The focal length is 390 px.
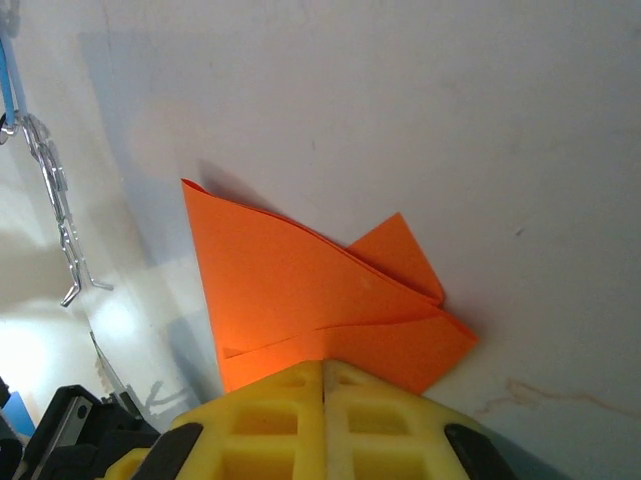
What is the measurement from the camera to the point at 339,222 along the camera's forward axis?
0.07m

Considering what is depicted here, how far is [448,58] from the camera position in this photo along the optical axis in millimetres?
48

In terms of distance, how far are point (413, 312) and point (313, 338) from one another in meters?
0.03

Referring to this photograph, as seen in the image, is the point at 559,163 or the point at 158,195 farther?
the point at 158,195

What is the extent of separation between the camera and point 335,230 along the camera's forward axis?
76 millimetres

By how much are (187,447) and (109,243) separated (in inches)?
10.11

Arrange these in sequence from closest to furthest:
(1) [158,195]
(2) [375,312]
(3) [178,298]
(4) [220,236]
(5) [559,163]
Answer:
(5) [559,163], (2) [375,312], (4) [220,236], (1) [158,195], (3) [178,298]

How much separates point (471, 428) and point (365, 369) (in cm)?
2.3

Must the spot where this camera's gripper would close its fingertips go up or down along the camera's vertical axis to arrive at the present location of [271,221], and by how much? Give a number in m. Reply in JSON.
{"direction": "up", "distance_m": 0.038}

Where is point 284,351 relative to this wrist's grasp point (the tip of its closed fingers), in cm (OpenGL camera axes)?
(-1.0, 0.4, -0.9)

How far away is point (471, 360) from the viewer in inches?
2.38

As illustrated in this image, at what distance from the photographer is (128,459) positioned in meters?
0.16

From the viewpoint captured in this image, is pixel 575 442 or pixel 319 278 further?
pixel 319 278

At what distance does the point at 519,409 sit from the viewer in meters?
0.06

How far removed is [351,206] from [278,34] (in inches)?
1.33

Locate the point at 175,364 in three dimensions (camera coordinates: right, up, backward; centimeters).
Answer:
(-8.6, -7.5, -23.7)

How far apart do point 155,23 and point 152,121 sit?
35 mm

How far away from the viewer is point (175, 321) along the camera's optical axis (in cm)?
20.1

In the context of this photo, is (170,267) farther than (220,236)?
Yes

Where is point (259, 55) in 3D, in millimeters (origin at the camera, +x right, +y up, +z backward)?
(-12, 36, -77)

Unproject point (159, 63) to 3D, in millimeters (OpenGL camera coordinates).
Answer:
(-46, 52, -114)

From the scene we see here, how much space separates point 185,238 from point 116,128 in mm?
68

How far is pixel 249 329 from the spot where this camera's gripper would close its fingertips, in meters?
0.03

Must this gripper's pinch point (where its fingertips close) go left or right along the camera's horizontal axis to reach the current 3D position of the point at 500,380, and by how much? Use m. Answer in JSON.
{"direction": "right", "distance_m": 0.025}

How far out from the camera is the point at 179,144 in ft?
0.40

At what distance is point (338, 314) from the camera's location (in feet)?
0.27

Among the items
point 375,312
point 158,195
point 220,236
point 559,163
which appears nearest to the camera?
point 559,163
